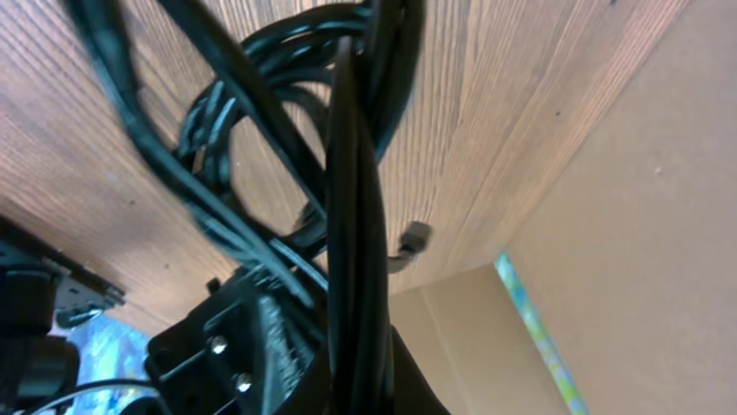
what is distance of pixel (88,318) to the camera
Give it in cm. 50.6
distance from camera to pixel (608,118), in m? 0.554
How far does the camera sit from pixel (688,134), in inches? 17.8
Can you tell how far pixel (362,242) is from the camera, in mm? 68
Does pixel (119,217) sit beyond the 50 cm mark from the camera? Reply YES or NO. NO
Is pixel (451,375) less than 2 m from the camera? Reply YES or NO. YES
